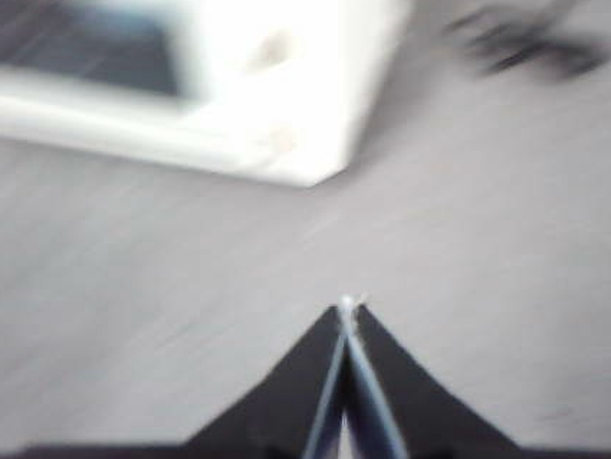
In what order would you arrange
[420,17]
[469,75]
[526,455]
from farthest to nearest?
[420,17] > [469,75] > [526,455]

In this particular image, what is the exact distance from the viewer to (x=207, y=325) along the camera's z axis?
438 millimetres

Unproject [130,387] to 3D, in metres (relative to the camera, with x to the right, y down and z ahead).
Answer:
(-0.108, 0.097, 0.416)

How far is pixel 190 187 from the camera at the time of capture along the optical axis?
1.683 ft

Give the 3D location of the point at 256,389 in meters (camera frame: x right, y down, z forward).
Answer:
(-0.007, 0.023, 0.095)

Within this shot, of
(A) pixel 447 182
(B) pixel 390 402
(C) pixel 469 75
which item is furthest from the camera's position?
(C) pixel 469 75

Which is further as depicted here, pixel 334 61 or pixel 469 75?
pixel 469 75

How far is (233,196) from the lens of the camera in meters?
0.505

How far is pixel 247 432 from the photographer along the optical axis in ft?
0.272

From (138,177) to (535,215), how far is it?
1.014 feet

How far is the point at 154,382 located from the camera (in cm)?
41.7

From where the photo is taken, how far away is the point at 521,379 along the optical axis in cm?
40.0

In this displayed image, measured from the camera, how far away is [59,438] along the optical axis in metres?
0.400

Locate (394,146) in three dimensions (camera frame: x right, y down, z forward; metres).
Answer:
(0.074, -0.069, 0.528)

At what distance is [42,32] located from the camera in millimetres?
446

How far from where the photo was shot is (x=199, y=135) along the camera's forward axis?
0.487 metres

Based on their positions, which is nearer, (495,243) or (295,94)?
(295,94)

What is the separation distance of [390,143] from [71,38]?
9.85 inches

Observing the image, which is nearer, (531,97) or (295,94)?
(295,94)

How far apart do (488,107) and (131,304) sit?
331mm

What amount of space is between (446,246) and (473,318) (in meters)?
0.060

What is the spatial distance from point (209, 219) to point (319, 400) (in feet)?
1.344

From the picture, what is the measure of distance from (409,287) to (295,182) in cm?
12.8
